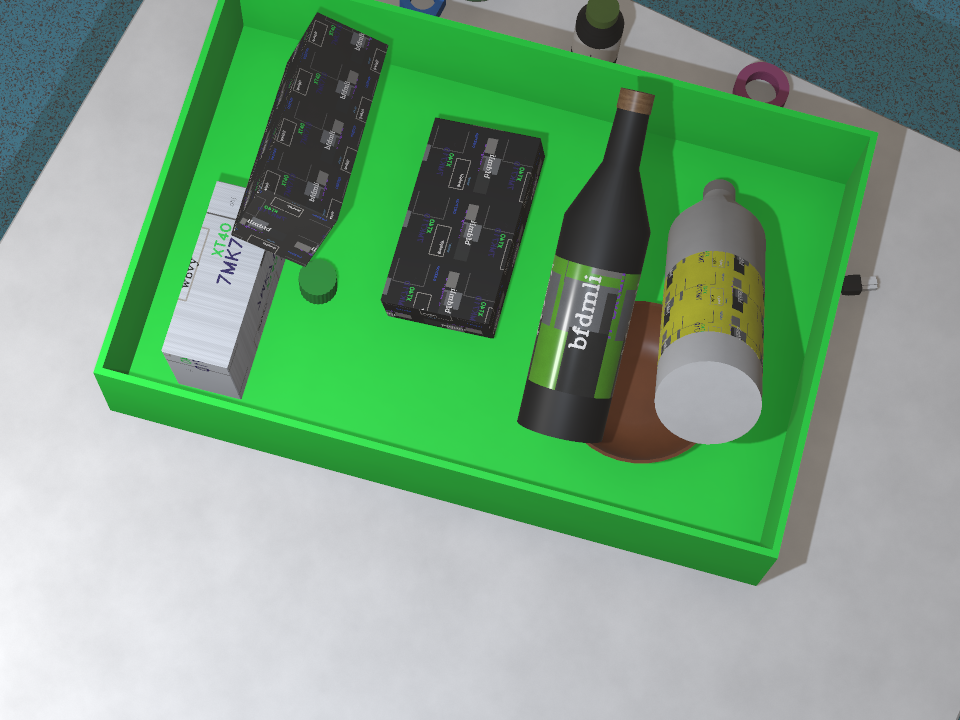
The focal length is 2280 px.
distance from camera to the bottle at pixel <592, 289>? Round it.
approximately 1.9 meters

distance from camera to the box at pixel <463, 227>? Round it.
approximately 2.1 meters

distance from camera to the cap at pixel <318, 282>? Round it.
approximately 2.1 meters

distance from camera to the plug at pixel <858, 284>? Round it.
approximately 2.1 meters

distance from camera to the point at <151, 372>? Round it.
approximately 2.1 meters

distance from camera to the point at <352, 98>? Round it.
approximately 2.0 meters

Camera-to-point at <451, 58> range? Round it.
approximately 2.1 meters

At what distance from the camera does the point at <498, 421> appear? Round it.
approximately 2.1 meters

